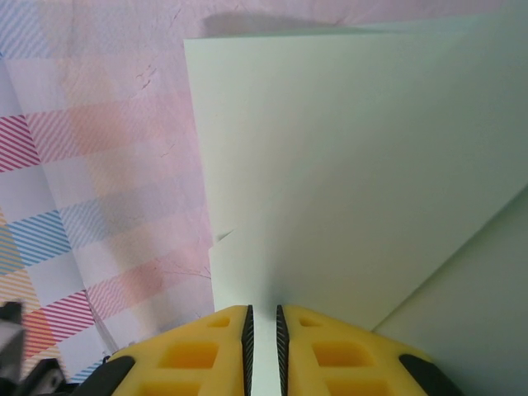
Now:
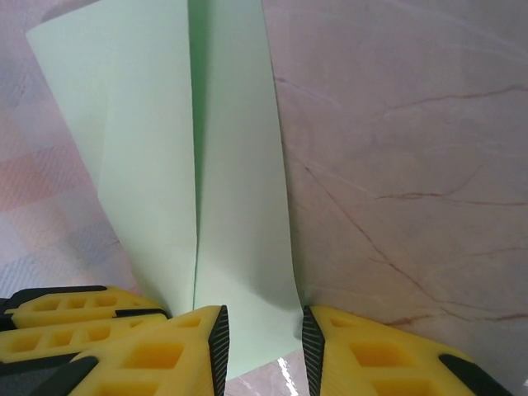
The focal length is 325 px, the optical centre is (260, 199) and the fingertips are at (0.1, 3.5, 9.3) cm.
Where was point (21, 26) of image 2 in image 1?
[168, 18]
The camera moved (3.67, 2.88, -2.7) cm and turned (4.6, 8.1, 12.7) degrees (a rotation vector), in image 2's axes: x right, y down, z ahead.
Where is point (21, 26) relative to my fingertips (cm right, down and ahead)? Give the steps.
Same point in image 1: (168, 18)
Lens distortion: small
Without the rotation = (168, 18) rotated by (-4.6, -8.1, -12.7) degrees = (85, 71)
Parallax in x = 85 − 21 = 64 px
Pixels from centre = 85 − 260 = -175 px
Depth = (focal length × move right − pixels from centre × move ahead) / parallax = (325 × 3.67 − (-175) × (-2.7)) / 64 = (1192.75 − 472.5) / 64 = 720.25 / 64 = 11.3 cm
Right of the camera = (x − centre x) × depth / focal length = (21 − 260) × 11.3 / 325 = -8.3 cm
Down from the camera = (y − centre y) × depth / focal length = (26 − 199) × 11.3 / 325 = -6.0 cm
From the fingertips = (right, down, depth) − fingertips = (-8.3, -6.0, 11.3) − (0.1, 3.5, 9.3) = (-8.4, -9.5, 2.0) cm
If I closed now, would that point be between the fingertips? no
